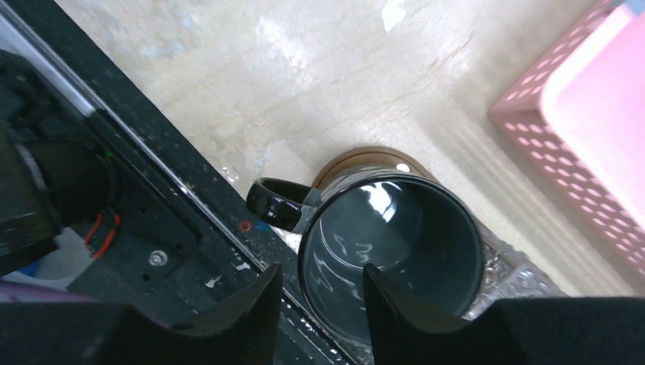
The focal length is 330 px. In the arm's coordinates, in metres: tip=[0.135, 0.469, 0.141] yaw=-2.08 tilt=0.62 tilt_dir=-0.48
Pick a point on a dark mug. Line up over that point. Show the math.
Dark mug: pixel (386, 220)
Where the gripper would land: (325, 222)
Error right in the picture ≈ 0.043 m
Error up in the picture ≈ 0.000 m
Picture right, in the arm's axes = (cos(yaw), sin(yaw)) = (cos(-2.08), sin(-2.08)) = (-0.487, -0.873)
Picture up, in the arm's axes = (-sin(yaw), cos(yaw)) = (0.873, -0.487)
Move = error right × picture right + error up × picture up = 0.043 × (-0.487, -0.873) + 0.000 × (0.873, -0.487) = (-0.021, -0.038) m
New position = tip + move = (0.135, 0.469) + (-0.021, -0.038) = (0.114, 0.431) m
Distance to move = √((-0.021)² + (-0.038)²) = 0.043 m
Lined up to begin with (within 0.02 m)? 0.043 ≥ 0.02, so no
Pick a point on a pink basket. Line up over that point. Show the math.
Pink basket: pixel (570, 112)
Where the gripper would land: (325, 222)
Error right in the picture ≈ 0.190 m
Error up in the picture ≈ 0.080 m
Picture right, in the arm's axes = (cos(yaw), sin(yaw)) = (cos(-2.08), sin(-2.08)) = (-0.487, -0.873)
Picture up, in the arm's axes = (-sin(yaw), cos(yaw)) = (0.873, -0.487)
Move = error right × picture right + error up × picture up = 0.190 × (-0.487, -0.873) + 0.080 × (0.873, -0.487) = (-0.023, -0.205) m
New position = tip + move = (0.135, 0.469) + (-0.023, -0.205) = (0.112, 0.264) m
Distance to move = √((-0.023)² + (-0.205)²) = 0.206 m
Lined up to begin with (within 0.02 m)? 0.206 ≥ 0.02, so no
